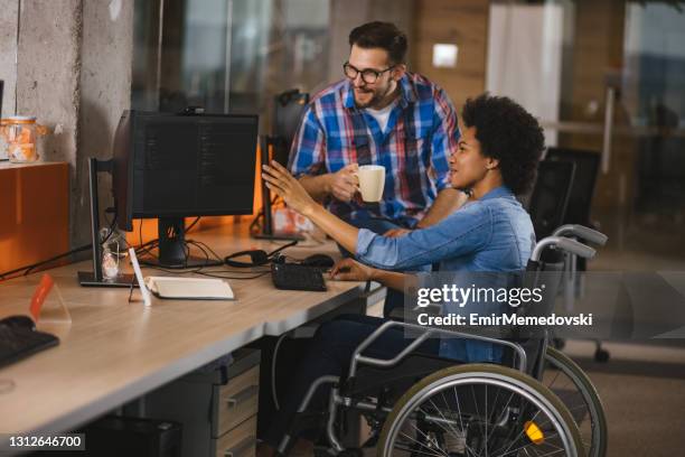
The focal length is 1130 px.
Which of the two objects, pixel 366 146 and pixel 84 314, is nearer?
pixel 84 314

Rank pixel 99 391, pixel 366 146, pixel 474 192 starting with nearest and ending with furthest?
1. pixel 99 391
2. pixel 474 192
3. pixel 366 146

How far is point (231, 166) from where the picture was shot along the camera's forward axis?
3.92 m

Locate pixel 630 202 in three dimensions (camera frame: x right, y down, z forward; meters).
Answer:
(2.63, -0.24, 10.33)

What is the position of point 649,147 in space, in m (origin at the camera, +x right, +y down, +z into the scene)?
(2.75, -0.73, 10.14)

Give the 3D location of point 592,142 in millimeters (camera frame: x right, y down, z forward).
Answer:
(2243, -768, 10156)

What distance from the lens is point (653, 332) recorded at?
5.81 meters

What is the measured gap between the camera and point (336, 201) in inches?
167

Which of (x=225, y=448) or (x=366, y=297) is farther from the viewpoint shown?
(x=366, y=297)

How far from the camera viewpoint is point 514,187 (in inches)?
134

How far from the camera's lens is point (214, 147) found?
12.7 feet

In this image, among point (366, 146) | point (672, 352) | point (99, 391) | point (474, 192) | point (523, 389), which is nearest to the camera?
point (99, 391)

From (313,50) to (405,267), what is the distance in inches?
216

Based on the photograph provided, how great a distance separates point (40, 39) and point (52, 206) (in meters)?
0.56

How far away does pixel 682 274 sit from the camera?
3.57 meters

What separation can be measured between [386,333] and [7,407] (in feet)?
5.17

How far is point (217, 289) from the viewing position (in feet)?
10.7

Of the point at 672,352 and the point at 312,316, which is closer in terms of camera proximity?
the point at 312,316

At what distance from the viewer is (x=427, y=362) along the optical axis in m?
3.16

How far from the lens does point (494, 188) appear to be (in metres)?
3.38

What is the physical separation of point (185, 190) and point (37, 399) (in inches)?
68.9

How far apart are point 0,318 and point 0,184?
2.31ft

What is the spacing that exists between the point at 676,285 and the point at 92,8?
7.08ft
